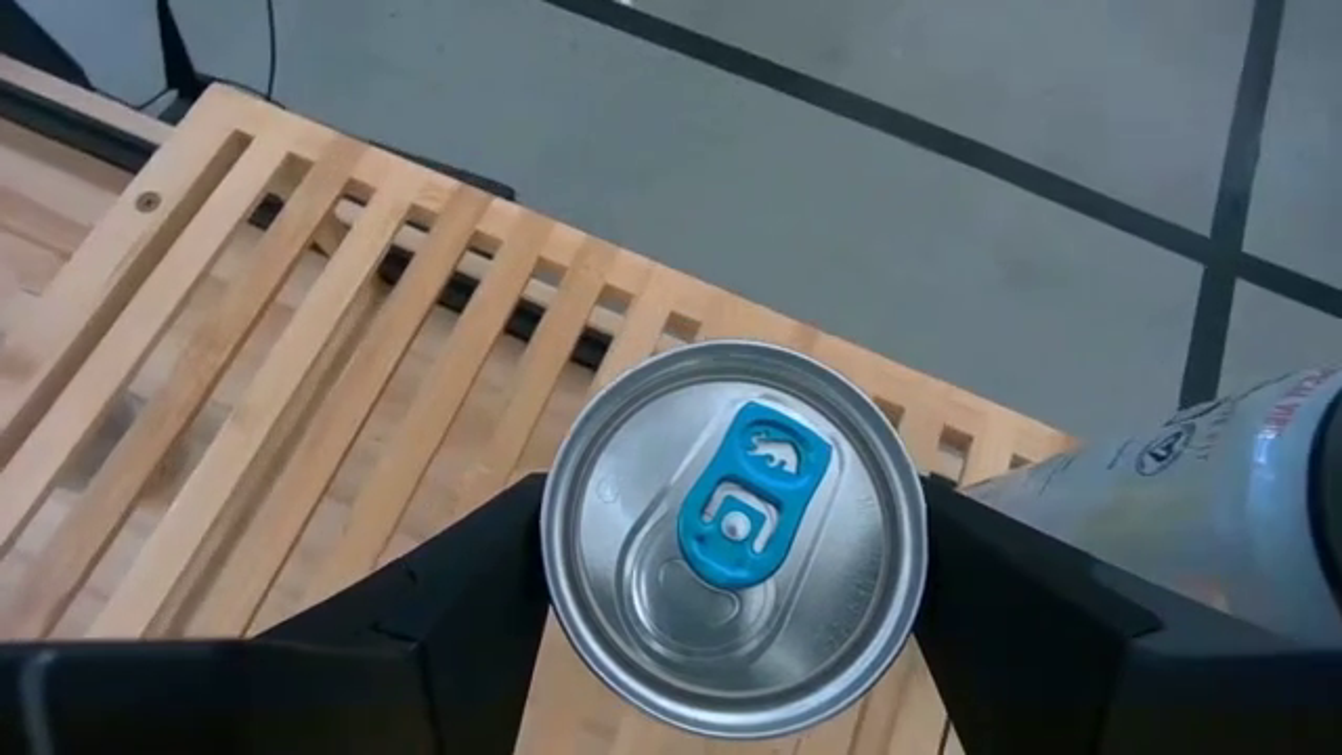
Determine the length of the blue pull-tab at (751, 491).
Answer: about 25 millimeters
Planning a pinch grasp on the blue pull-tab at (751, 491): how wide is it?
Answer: about 15 millimeters
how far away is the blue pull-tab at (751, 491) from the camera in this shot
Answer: about 92 millimeters
